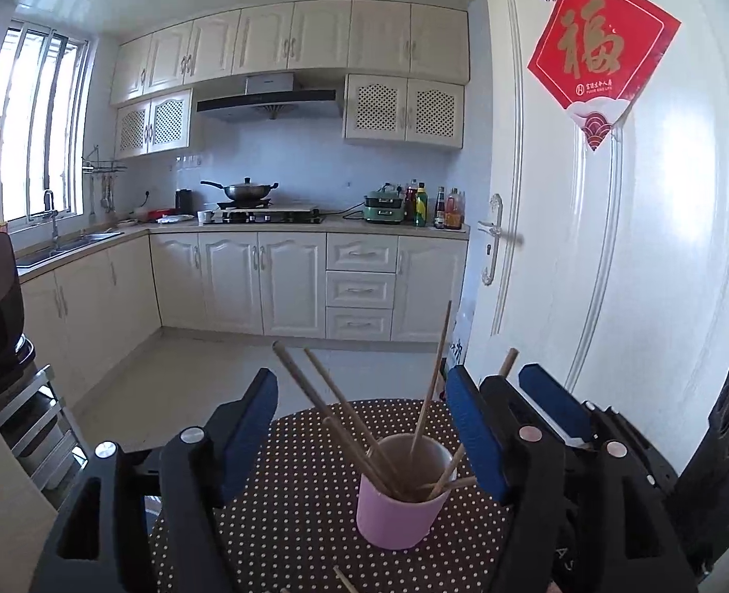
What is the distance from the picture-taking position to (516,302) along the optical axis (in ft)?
2.394

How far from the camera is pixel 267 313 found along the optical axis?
192.2cm

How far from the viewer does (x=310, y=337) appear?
198.5cm

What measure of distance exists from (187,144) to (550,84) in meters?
2.153

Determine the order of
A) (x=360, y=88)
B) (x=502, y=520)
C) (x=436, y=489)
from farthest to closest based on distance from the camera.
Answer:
(x=360, y=88)
(x=502, y=520)
(x=436, y=489)

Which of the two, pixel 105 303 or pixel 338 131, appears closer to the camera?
pixel 105 303

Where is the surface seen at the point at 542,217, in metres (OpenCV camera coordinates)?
(0.387, -0.172, 0.610)

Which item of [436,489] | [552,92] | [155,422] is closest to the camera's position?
[436,489]

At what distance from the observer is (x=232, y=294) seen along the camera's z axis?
1876 millimetres

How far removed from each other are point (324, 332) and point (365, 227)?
688 millimetres

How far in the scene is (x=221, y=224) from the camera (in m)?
1.745

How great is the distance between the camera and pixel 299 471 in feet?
1.138

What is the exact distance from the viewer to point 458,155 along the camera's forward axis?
1.907 m

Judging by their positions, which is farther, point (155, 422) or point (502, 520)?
point (155, 422)

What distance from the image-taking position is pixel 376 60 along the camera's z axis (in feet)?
5.103

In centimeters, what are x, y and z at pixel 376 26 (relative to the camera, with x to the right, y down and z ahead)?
(7.5, -166.5, 146.4)

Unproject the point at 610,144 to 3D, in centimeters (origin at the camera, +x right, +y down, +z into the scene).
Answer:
(41.5, -25.4, 37.5)

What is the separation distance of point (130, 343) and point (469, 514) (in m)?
2.000

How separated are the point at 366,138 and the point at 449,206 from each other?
66.3cm

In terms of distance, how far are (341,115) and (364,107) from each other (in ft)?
0.679

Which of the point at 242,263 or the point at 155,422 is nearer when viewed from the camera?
the point at 155,422

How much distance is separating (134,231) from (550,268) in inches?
84.27

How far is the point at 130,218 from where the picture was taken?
2020 mm
